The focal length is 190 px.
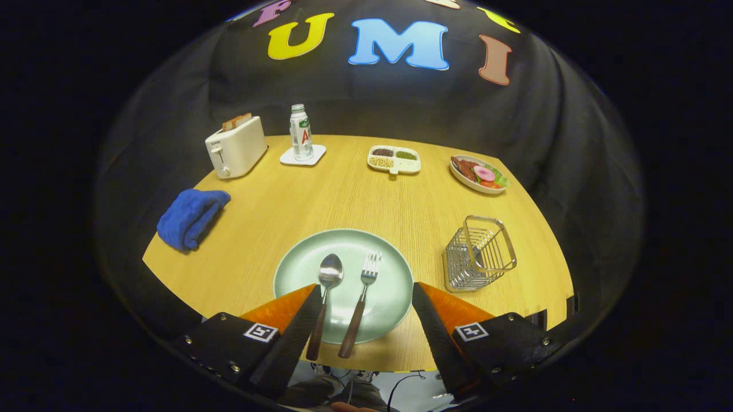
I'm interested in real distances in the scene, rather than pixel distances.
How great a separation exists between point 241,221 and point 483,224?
21.02 inches

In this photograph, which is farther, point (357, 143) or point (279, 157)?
point (357, 143)

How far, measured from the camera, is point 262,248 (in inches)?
11.65

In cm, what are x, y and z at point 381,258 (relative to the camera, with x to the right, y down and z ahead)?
(1.7, 8.2, 28.9)

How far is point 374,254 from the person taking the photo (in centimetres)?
29.5

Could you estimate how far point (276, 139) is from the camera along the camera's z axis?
0.733m

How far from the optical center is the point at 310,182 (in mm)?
460

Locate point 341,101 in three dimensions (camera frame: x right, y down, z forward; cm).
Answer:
(-11.6, -50.1, 60.3)

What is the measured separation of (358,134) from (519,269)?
0.754m

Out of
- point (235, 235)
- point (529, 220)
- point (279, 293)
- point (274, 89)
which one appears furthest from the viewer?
point (274, 89)

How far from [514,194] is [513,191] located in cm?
2.6

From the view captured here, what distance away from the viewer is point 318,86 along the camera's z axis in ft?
1.807

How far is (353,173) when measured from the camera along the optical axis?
50.2cm

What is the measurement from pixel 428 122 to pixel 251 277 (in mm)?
782

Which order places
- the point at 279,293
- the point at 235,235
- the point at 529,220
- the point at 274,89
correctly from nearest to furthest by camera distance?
the point at 279,293 < the point at 235,235 < the point at 529,220 < the point at 274,89

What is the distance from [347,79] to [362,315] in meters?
0.796

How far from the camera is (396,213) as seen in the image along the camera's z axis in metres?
0.382

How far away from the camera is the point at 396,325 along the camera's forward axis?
0.637ft

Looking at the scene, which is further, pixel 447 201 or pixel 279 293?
pixel 447 201

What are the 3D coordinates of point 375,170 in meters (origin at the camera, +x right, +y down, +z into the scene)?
(0.015, -0.141, 0.519)

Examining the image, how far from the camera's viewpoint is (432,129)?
65.1 cm

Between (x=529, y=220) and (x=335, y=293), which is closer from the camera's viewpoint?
(x=335, y=293)

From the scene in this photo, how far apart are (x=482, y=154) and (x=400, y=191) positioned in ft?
1.797
